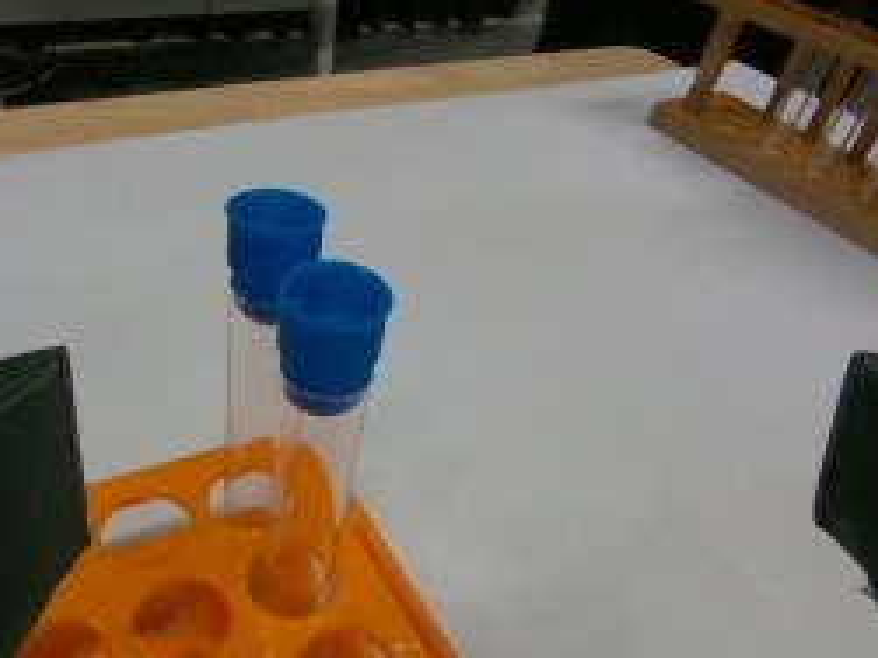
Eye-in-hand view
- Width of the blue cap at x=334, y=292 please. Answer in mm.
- about 14 mm
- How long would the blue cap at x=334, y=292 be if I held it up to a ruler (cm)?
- about 2.2 cm
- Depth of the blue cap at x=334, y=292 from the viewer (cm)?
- about 11.3 cm
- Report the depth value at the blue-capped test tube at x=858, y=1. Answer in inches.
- about 14.9 in
